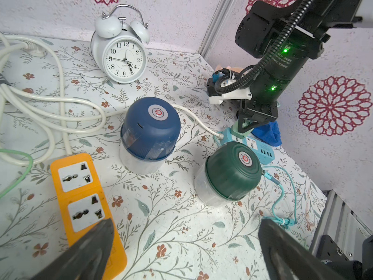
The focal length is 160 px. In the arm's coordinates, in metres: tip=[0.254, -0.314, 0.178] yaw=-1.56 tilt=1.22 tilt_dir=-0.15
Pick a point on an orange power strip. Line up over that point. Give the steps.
Orange power strip: pixel (84, 194)
Going straight down, the gripper lands at: (140, 259)
Offset right in the image ≈ -0.090 m
Offset up in the image ≈ 0.060 m
Image right, in the arm's axes = (cos(yaw), sin(yaw)) = (cos(-1.56), sin(-1.56)) = (0.011, -1.000)
Image up, in the arm's axes = (-sin(yaw), cos(yaw)) = (1.000, 0.011)
Move = offset right * image right + offset up * image up = -0.090 * (0.011, -1.000) + 0.060 * (1.000, 0.011) = (0.059, 0.091) m
Goal = tip + move = (0.254, -0.314) + (0.059, 0.091) = (0.313, -0.223) m
Distance to move = sqrt(0.059^2 + 0.091^2) = 0.108 m
Lined up to begin with (within 0.02 m)? 0.108 >= 0.02, so no
